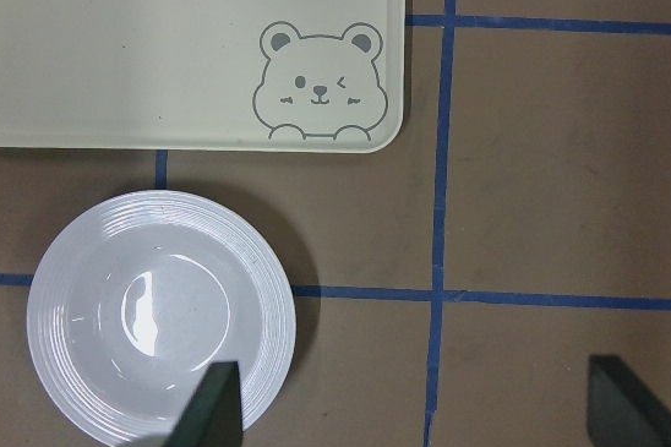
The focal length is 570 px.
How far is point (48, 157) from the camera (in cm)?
49.2
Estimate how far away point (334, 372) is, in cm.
49.9
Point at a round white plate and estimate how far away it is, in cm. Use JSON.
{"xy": [159, 317], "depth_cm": 49.5}
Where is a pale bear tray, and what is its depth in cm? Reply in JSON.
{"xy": [183, 7], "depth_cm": 48.6}
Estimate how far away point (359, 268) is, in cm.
49.6
